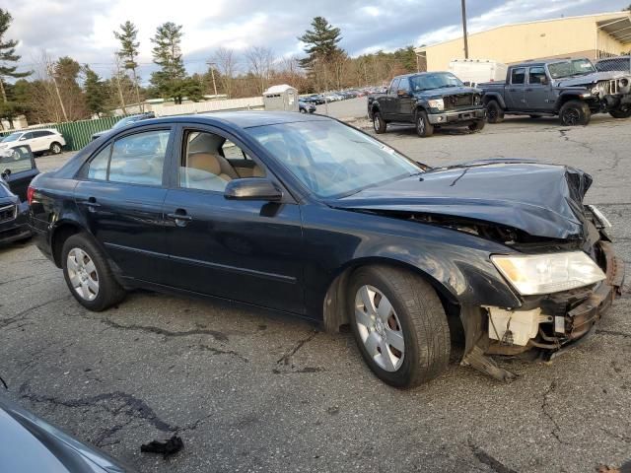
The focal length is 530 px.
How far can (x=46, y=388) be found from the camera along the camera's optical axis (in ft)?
11.4

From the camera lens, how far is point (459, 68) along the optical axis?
2727 centimetres

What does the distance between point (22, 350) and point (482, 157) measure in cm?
920

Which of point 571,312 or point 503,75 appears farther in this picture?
point 503,75

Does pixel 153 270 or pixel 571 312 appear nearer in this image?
pixel 571 312

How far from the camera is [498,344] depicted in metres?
2.79

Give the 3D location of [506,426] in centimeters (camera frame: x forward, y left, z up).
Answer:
(261, -93, -93)

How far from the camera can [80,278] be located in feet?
15.4

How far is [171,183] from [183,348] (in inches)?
46.9

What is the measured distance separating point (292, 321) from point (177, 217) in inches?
43.5

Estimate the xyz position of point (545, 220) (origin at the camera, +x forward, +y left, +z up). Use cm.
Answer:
(263, -113, 8)

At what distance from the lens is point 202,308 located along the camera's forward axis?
4520mm

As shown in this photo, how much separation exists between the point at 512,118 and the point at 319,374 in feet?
59.6

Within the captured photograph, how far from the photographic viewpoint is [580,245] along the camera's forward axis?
269 centimetres

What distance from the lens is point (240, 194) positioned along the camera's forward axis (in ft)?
10.3

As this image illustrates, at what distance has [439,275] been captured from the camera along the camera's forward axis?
8.71 feet

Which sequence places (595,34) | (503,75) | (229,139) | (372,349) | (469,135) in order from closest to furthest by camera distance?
(372,349) → (229,139) → (469,135) → (503,75) → (595,34)

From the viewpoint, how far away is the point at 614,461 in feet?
7.50

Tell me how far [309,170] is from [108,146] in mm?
2025

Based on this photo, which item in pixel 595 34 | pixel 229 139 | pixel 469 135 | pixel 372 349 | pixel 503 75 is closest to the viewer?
pixel 372 349

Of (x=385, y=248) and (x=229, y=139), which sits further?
(x=229, y=139)

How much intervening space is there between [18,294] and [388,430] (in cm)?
452

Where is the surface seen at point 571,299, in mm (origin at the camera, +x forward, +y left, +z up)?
(2568, -1229, -301)
